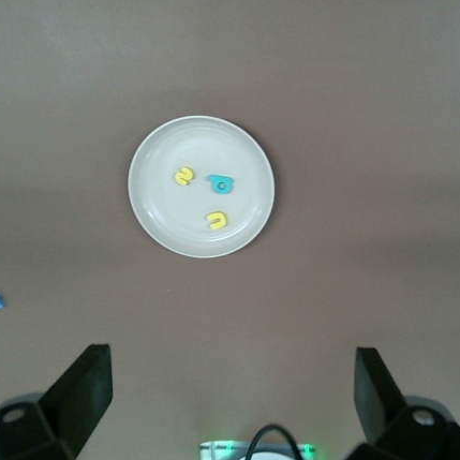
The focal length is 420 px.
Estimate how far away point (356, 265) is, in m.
0.611
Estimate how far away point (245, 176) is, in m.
0.575
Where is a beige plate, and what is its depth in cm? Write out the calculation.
Location: (201, 186)
Edge pixels: (130, 169), (273, 204)
Apparent size = sqrt((273 - 130)^2 + (204 - 169)^2) = 147 px
Real size: about 19.9 cm
Depth = focal length * real size / apparent size = 420 * 19.9 / 147 = 56.9 cm
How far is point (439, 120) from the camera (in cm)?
55.2
